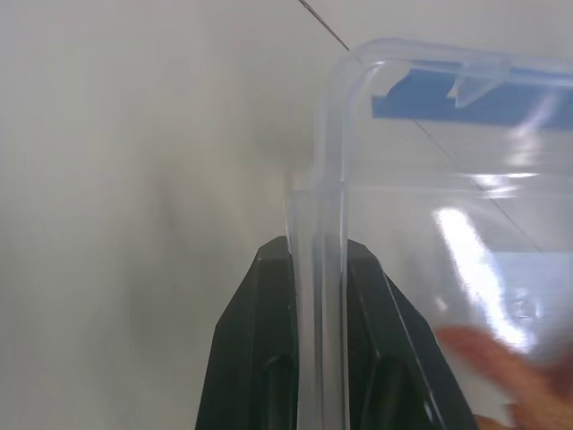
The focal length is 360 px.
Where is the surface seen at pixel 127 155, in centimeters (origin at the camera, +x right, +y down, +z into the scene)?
(-5.2, -2.0, 11.6)

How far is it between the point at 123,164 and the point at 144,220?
20mm

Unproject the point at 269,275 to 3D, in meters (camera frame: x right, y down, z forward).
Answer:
(-0.003, 0.012, 0.073)

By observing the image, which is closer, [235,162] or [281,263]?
[281,263]

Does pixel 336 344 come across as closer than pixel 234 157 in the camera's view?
Yes

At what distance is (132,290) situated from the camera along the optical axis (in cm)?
10.7

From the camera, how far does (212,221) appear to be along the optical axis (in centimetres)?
12.0

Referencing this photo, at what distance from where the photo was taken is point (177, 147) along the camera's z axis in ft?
0.398

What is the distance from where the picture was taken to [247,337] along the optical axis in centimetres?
6.3

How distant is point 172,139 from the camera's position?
12.1 cm

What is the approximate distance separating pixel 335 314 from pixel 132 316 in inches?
2.48

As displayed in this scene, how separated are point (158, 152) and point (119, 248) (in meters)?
0.034

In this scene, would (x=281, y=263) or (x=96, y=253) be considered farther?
(x=96, y=253)

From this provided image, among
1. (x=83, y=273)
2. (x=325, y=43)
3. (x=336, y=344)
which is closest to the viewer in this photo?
(x=336, y=344)

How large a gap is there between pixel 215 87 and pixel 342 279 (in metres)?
0.089

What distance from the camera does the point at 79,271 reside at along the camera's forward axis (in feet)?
0.347

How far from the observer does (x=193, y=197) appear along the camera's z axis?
0.393 feet

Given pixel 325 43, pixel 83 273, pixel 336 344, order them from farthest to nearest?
1. pixel 325 43
2. pixel 83 273
3. pixel 336 344

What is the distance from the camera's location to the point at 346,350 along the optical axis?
0.071 meters

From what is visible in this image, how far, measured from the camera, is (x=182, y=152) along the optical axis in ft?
0.399

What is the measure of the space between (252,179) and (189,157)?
2.3 centimetres

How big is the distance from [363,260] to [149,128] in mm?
85

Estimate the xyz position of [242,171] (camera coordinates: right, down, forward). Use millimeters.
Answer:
(-16, -16, 126)
